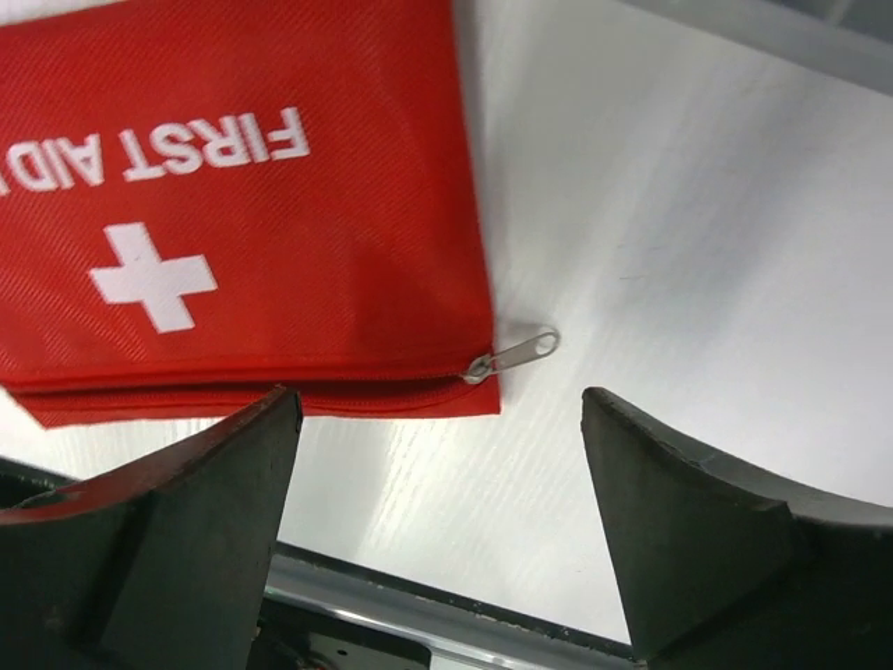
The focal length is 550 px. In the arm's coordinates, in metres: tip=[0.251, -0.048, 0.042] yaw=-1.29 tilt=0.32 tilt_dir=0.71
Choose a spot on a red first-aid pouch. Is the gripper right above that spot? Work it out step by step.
Red first-aid pouch: pixel (240, 215)
Going straight down, the gripper lands at: (451, 341)
Error right in the image: about -0.060 m
Error up in the image: about 0.039 m
Image right, in the arm's axes = (cos(yaw), sin(yaw)) = (cos(-1.29), sin(-1.29)) = (0.277, -0.961)
Image up, in the arm's axes = (-sin(yaw), cos(yaw)) = (0.961, 0.277)
Move = error right * image right + error up * image up = -0.060 * (0.277, -0.961) + 0.039 * (0.961, 0.277) = (0.021, 0.068) m
Target = tip + move = (0.251, -0.048) + (0.021, 0.068) = (0.272, 0.020) m
Length of the move = sqrt(0.021^2 + 0.068^2) = 0.071 m
Lined up (within 0.02 m)? 0.071 >= 0.02, so no
